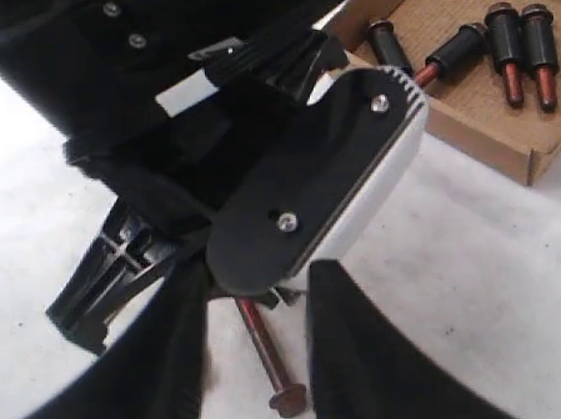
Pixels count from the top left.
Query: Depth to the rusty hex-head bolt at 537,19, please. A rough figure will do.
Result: I'd say 38 cm.
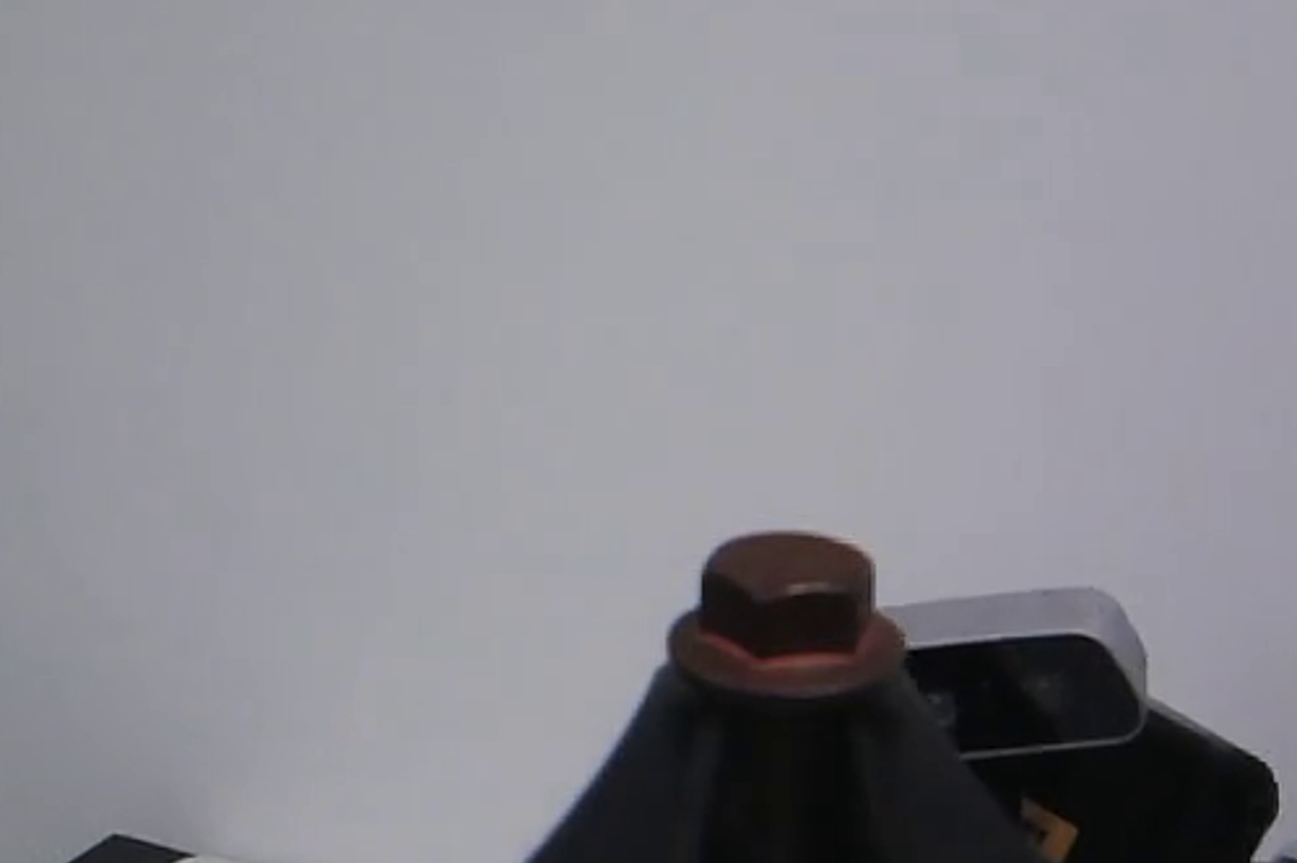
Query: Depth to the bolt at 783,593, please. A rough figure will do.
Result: I'd say 10 cm.
